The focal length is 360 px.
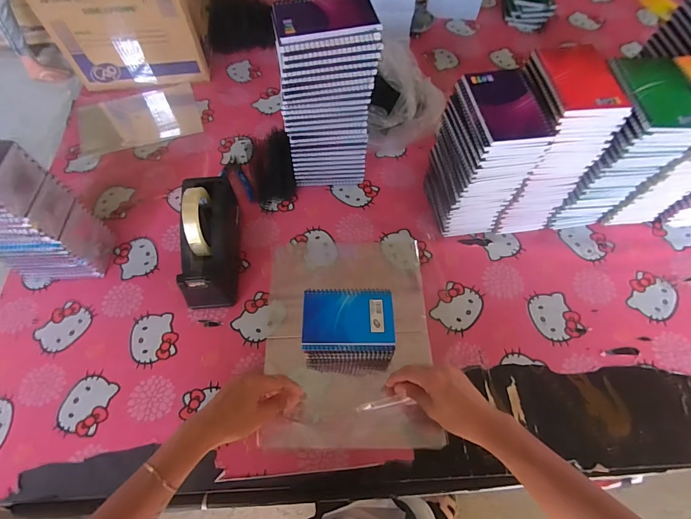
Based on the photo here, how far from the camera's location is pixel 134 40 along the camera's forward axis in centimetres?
77.7

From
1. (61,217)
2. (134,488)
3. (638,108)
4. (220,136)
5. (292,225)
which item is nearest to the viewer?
(134,488)

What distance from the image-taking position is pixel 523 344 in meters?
0.565

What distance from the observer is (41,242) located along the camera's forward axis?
1.627ft

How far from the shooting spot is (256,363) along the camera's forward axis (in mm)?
539

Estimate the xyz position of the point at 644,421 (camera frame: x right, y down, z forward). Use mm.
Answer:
(421, 229, 519)

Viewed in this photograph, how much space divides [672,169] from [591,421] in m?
0.382

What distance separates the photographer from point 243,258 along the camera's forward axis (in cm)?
62.2

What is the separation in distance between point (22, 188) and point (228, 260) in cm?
27.9

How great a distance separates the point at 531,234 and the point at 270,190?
19.20 inches

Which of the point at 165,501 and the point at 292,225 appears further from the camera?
the point at 292,225

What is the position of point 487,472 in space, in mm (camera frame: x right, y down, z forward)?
(188, 283, 477)

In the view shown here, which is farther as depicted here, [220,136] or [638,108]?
[220,136]

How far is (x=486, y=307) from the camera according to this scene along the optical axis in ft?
1.947

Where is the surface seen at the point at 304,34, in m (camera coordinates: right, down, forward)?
(-0.054, -0.285, 0.465)

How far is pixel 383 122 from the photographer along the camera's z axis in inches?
28.03

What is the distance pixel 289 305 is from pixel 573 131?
0.468 meters

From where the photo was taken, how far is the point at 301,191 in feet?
2.307

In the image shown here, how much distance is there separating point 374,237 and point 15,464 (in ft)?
2.052

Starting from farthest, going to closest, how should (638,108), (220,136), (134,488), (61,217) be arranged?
1. (220,136)
2. (61,217)
3. (638,108)
4. (134,488)

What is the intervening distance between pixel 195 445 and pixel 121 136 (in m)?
0.872

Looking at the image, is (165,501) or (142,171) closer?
(165,501)

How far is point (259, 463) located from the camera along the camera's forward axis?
1.549ft
